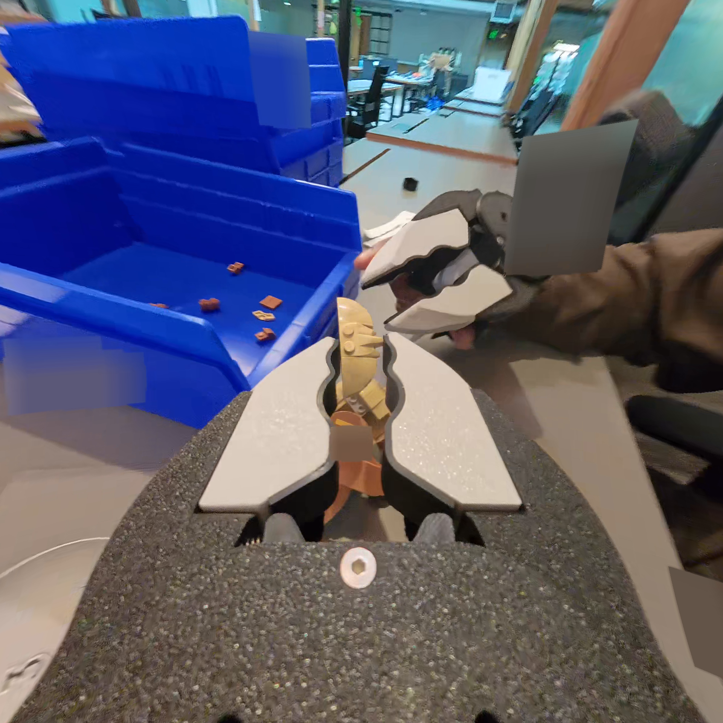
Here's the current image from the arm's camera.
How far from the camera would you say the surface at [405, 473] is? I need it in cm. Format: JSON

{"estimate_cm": 6.9}

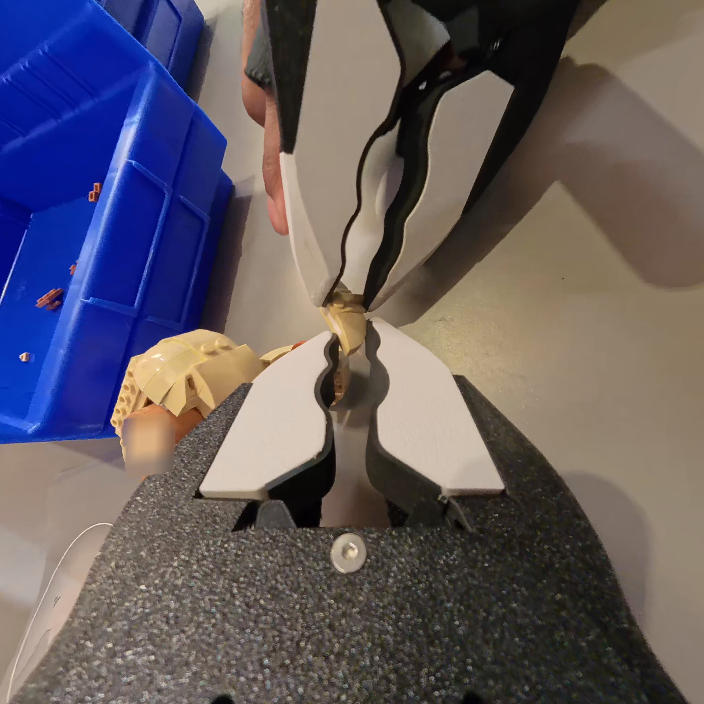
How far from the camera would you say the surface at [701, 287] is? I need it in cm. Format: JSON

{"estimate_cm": 10.9}

